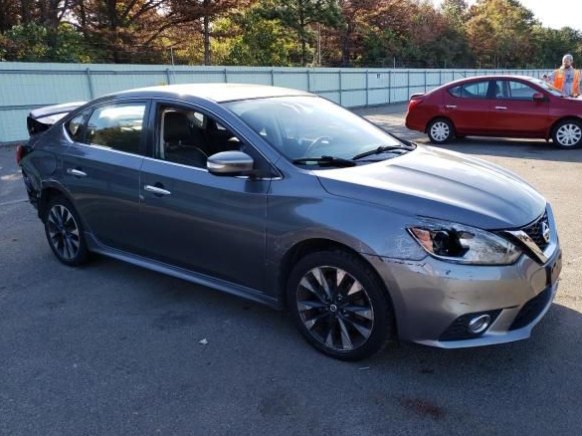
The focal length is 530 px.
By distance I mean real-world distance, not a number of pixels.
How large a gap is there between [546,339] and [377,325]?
1229 mm

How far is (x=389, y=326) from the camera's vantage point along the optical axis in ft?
9.71

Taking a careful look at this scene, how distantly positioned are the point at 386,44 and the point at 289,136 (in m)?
41.5

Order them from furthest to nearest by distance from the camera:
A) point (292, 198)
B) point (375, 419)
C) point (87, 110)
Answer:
point (87, 110) → point (292, 198) → point (375, 419)

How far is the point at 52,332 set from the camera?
3.65 meters

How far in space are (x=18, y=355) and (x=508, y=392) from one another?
2.97 m

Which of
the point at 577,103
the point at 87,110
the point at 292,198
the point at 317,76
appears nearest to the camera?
the point at 292,198

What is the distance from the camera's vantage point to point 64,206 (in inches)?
186

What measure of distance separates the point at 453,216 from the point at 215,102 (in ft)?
6.04

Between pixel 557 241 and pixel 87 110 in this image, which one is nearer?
pixel 557 241

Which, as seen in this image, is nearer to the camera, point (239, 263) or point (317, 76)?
point (239, 263)

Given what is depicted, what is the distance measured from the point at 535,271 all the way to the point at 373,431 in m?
1.24

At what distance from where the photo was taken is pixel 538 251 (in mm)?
2945

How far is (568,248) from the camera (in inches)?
195

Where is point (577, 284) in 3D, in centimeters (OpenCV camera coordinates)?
(227, 52, 417)

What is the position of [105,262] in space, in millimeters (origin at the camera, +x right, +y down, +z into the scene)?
(-1763, 421, 5001)

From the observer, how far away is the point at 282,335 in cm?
356

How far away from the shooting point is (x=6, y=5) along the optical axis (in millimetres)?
24732

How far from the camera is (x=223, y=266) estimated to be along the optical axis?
11.8 feet

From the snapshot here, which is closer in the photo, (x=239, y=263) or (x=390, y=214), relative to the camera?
(x=390, y=214)

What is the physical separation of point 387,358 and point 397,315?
469 millimetres

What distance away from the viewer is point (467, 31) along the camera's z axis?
56347mm

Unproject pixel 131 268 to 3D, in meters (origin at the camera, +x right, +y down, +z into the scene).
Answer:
(-1.47, 0.46, 4.86)
